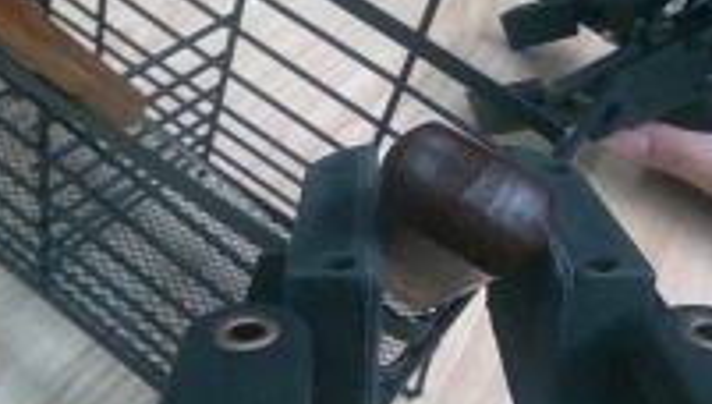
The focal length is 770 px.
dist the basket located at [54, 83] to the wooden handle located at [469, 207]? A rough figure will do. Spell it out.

Eleven centimetres

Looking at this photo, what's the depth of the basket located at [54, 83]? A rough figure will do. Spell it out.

Sixteen centimetres

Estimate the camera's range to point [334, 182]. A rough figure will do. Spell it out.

Ten centimetres

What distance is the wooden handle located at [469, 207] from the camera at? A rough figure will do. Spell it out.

Eight centimetres

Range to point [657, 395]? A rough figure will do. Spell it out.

Seven centimetres

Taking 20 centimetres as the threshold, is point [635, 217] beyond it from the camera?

Yep

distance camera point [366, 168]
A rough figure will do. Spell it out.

Eleven centimetres

